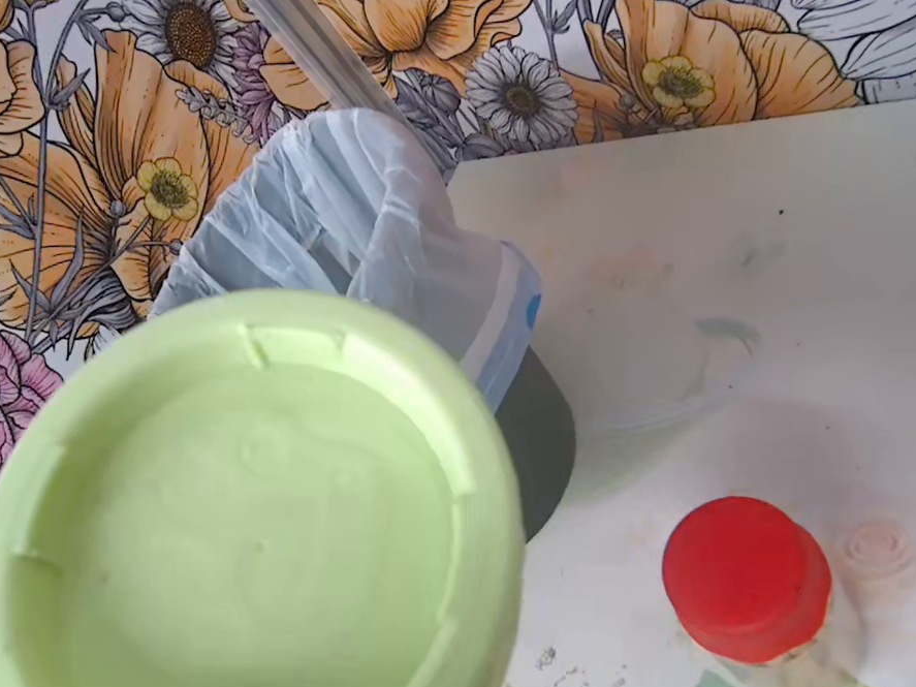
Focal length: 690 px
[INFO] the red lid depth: 32.2 cm.
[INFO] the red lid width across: 6.8 cm.
